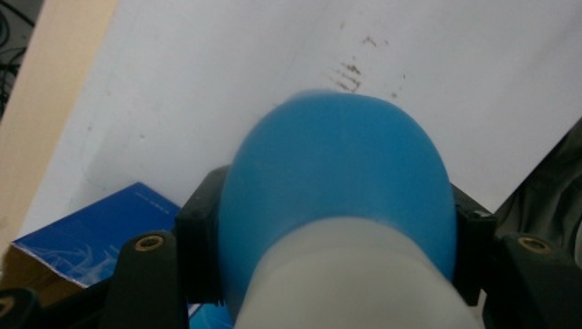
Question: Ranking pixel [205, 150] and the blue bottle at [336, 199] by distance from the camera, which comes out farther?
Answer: That's pixel [205, 150].

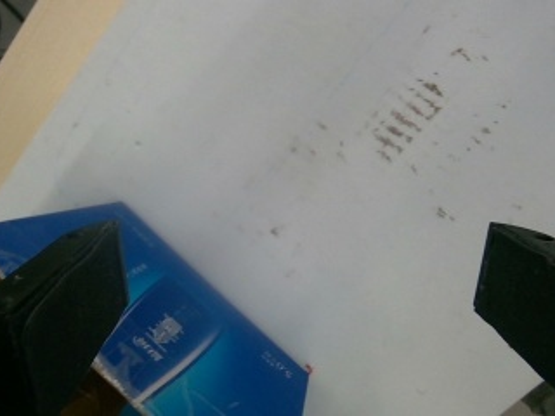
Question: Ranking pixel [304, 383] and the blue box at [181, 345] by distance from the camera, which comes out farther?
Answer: That's pixel [304, 383].

